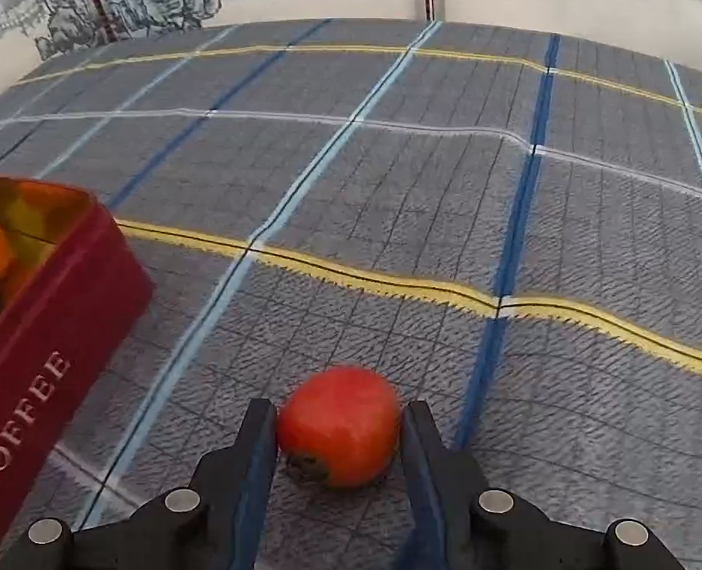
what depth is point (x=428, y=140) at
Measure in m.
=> That's 0.230 m.
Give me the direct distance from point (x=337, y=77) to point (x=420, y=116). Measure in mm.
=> 83 mm or so.
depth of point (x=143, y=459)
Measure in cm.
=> Depth: 13.5 cm.
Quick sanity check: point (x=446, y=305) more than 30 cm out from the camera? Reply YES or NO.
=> NO
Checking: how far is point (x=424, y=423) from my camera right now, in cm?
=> I'd estimate 10.5 cm.
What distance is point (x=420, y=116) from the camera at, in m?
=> 0.247 m.
